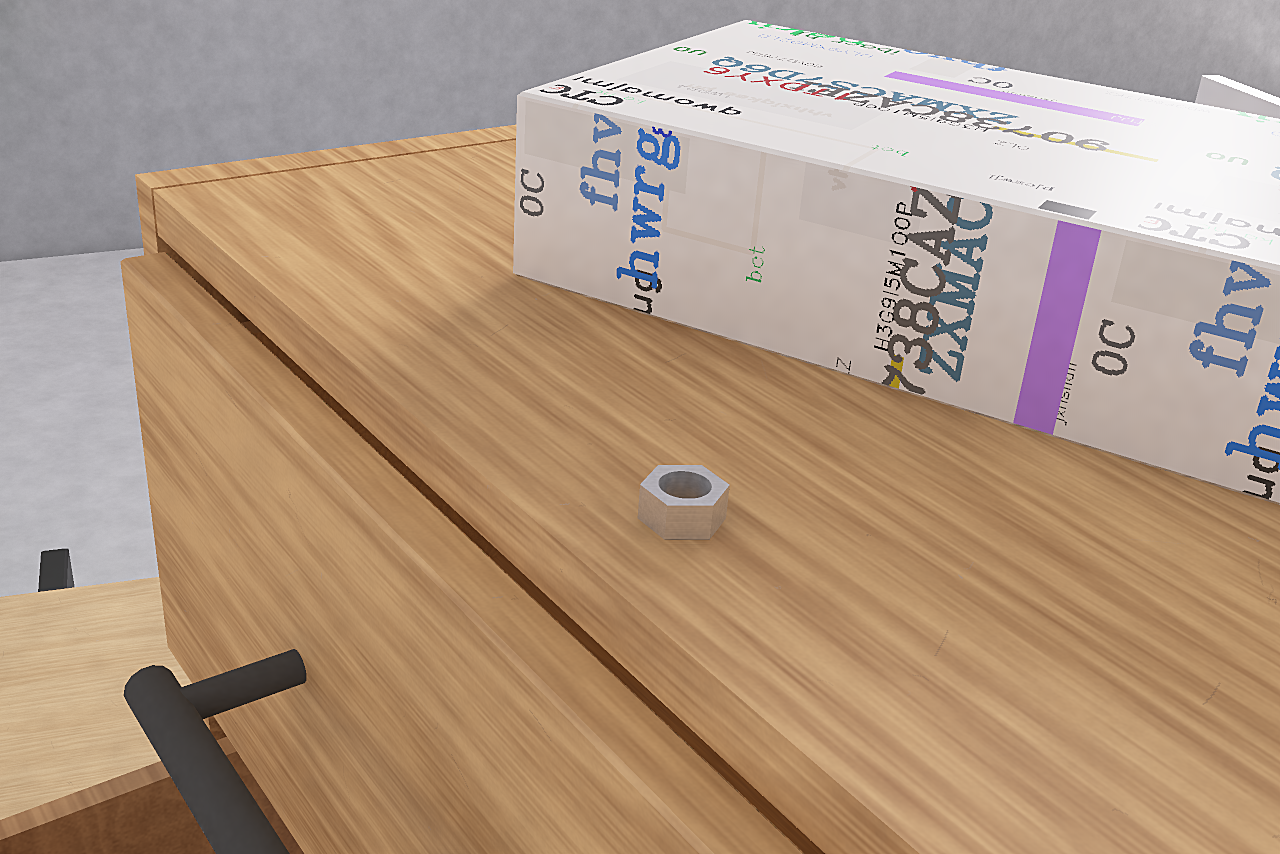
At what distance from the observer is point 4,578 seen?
233.5 centimetres

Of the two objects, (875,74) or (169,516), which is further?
(169,516)

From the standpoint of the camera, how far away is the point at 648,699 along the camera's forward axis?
1.294 feet

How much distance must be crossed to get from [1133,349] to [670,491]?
8.9cm

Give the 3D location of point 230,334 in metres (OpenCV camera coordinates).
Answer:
(-0.093, -0.021, 0.309)

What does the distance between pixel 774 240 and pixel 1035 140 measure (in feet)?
0.202

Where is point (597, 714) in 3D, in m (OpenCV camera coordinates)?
(-0.006, 0.043, 0.203)

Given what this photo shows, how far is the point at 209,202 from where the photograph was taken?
343mm

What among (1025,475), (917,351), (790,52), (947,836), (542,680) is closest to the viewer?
(947,836)

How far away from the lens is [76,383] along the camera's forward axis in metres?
2.977

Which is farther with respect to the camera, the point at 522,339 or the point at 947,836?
the point at 522,339

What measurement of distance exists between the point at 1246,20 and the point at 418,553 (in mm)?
5638

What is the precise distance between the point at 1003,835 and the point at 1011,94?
205 millimetres

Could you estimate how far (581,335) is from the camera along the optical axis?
11.30 inches

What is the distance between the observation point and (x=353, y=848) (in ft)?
0.992

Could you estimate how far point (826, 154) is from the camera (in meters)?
0.267

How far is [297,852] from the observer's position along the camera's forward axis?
1.497 feet
